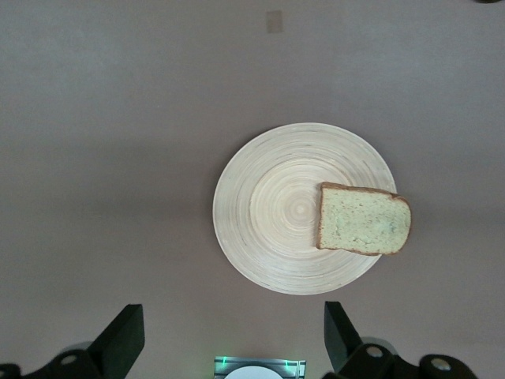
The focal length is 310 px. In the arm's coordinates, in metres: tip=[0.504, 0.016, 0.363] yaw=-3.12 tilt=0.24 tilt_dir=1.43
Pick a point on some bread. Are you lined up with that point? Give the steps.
Bread: pixel (365, 221)
Spot straight below the gripper: (256, 162)
Error right in the picture ≈ 0.176 m
Error up in the picture ≈ -0.093 m
Picture right, in the arm's axes = (cos(yaw), sin(yaw)) = (cos(-3.12), sin(-3.12)) = (-1.000, -0.022)
Picture up, in the arm's axes = (-sin(yaw), cos(yaw)) = (0.022, -1.000)
Move = error right * picture right + error up * picture up = 0.176 * (-1.000, -0.022) + (-0.093) * (0.022, -1.000) = (-0.178, 0.089) m
Goal = tip + move = (0.504, 0.016) + (-0.178, 0.089) = (0.326, 0.105) m
Length of the move = sqrt((-0.178)^2 + 0.089^2) = 0.199 m
Lined up (within 0.02 m)? 0.199 >= 0.02, so no
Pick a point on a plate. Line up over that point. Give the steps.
Plate: pixel (265, 211)
Spot straight below the gripper: (256, 162)
Error right in the picture ≈ 0.014 m
Error up in the picture ≈ -0.089 m
Picture right, in the arm's axes = (cos(yaw), sin(yaw)) = (cos(-3.12), sin(-3.12)) = (-1.000, -0.022)
Picture up, in the arm's axes = (-sin(yaw), cos(yaw)) = (0.022, -1.000)
Move = error right * picture right + error up * picture up = 0.014 * (-1.000, -0.022) + (-0.089) * (0.022, -1.000) = (-0.016, 0.089) m
Goal = tip + move = (0.504, 0.016) + (-0.016, 0.089) = (0.488, 0.105) m
Length of the move = sqrt((-0.016)^2 + 0.089^2) = 0.090 m
Lined up already (within 0.02 m)? 0.090 >= 0.02, so no
